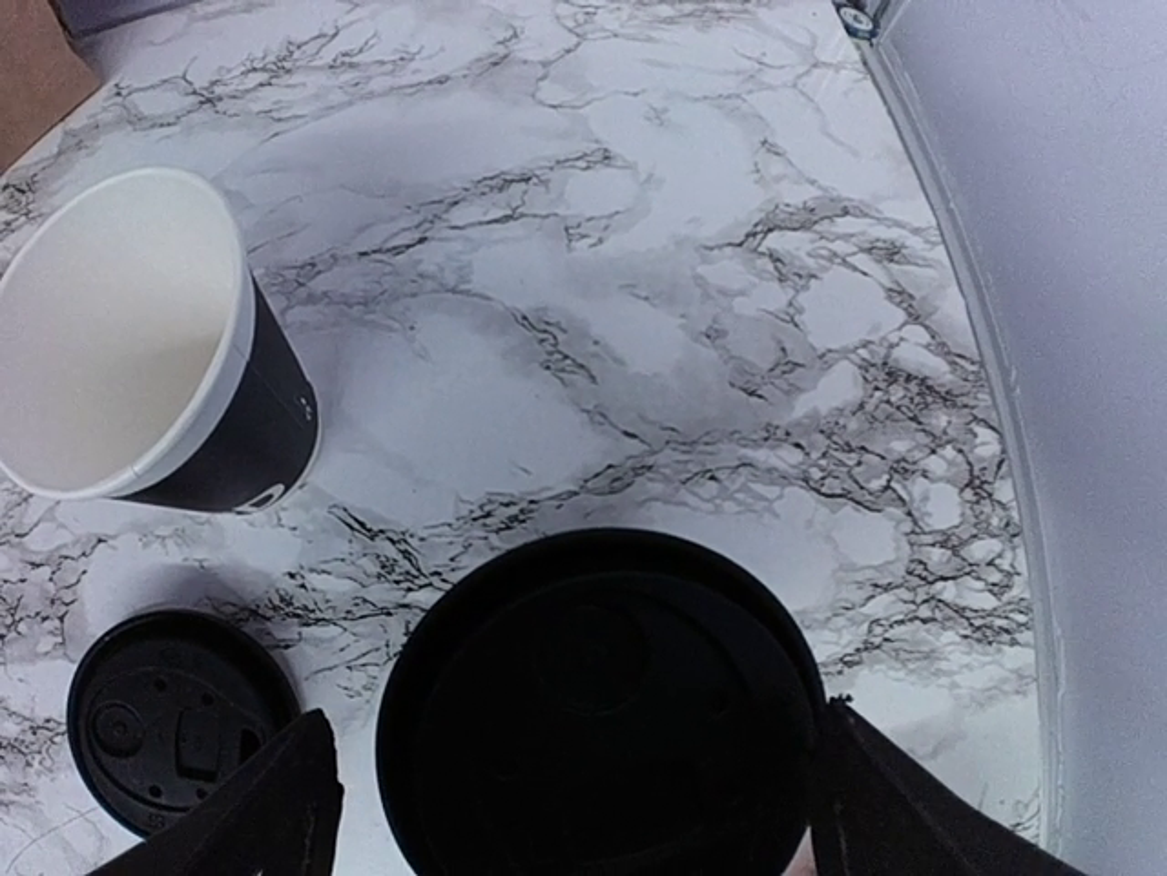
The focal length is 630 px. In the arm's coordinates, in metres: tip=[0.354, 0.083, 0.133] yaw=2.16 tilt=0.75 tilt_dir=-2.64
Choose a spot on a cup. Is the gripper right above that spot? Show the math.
Cup: at (155, 387)
Spot straight below the gripper: (574, 749)
Error right in the picture ≈ -0.145 m
Error up in the picture ≈ 0.098 m
Picture right, in the arm's axes = (cos(yaw), sin(yaw)) = (cos(2.16), sin(2.16)) = (-0.556, 0.831)
Picture up, in the arm's axes = (-sin(yaw), cos(yaw)) = (-0.831, -0.556)
Move = error right · picture right + error up · picture up = -0.145 · (-0.556, 0.831) + 0.098 · (-0.831, -0.556) = (-0.001, -0.175) m
New position = tip + move = (0.354, 0.083) + (-0.001, -0.175) = (0.353, -0.092) m
Distance to move = √((-0.001)² + (-0.175)²) = 0.175 m
Lined up (within 0.02 m)? 0.175 ≥ 0.02, so no
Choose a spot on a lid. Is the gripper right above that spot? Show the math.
Lid: at (175, 698)
Spot straight below the gripper: (574, 749)
Error right in the picture ≈ -0.123 m
Error up in the picture ≈ -0.011 m, ignoring height (the point only appears above the landing spot because of the viewpoint)
Picture right, in the arm's axes = (cos(yaw), sin(yaw)) = (cos(2.16), sin(2.16)) = (-0.556, 0.831)
Picture up, in the arm's axes = (-sin(yaw), cos(yaw)) = (-0.831, -0.556)
Move = error right · picture right + error up · picture up = -0.123 · (-0.556, 0.831) + (-0.011) · (-0.831, -0.556) = (0.078, -0.096) m
New position = tip + move = (0.354, 0.083) + (0.078, -0.096) = (0.432, -0.013) m
Distance to move = √(0.078² + (-0.096)²) = 0.124 m
Lined up (within 0.02 m)? 0.124 ≥ 0.02, so no
